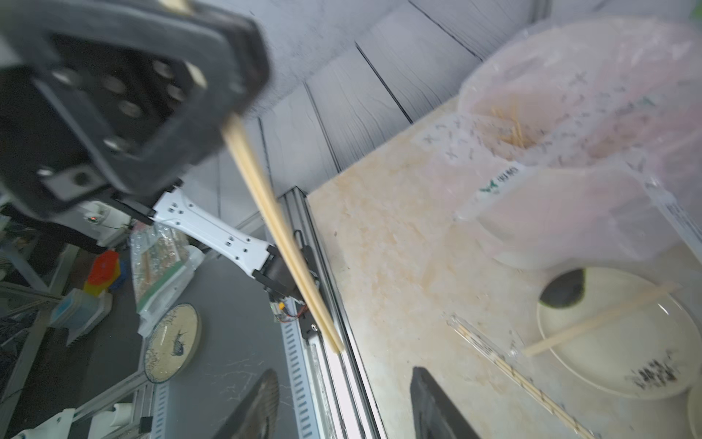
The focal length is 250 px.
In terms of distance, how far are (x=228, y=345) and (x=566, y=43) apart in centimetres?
71.6

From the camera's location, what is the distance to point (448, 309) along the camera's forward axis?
1.353 feet

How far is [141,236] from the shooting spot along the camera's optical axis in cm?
72.1

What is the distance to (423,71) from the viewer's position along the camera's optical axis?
59.0cm

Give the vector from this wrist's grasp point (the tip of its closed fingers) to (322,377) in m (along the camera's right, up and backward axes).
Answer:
(-0.044, -0.192, -0.351)

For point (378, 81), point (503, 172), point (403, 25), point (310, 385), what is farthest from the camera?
point (378, 81)

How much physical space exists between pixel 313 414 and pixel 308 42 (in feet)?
2.095

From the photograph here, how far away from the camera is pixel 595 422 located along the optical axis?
294mm

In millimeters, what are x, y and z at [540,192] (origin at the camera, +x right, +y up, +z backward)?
(170, 33, -215)

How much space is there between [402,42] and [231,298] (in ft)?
2.220

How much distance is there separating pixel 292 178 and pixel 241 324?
0.373 metres

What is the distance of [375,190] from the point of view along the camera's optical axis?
584 millimetres

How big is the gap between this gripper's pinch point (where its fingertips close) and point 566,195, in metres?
0.234

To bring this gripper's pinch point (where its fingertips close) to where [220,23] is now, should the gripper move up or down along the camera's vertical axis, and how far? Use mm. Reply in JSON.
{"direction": "up", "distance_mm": 100}

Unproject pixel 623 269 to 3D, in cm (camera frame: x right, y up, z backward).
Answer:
(38.3, -4.6, -34.1)

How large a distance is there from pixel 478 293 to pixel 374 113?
1.519ft

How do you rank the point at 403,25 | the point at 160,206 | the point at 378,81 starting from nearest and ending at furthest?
1. the point at 160,206
2. the point at 403,25
3. the point at 378,81

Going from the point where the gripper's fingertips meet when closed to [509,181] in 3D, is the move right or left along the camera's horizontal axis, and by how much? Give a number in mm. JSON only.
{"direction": "right", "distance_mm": 144}

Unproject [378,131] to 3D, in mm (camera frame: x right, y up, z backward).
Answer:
(87, 259, -671)

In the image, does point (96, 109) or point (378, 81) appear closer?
point (96, 109)

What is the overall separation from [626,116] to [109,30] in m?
0.328

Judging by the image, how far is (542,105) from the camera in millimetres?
281

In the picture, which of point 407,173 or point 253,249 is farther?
point 407,173

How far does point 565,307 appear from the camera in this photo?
343mm

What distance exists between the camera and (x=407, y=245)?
19.28 inches

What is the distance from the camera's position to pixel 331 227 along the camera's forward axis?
591 mm

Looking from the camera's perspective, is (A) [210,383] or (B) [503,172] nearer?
(B) [503,172]
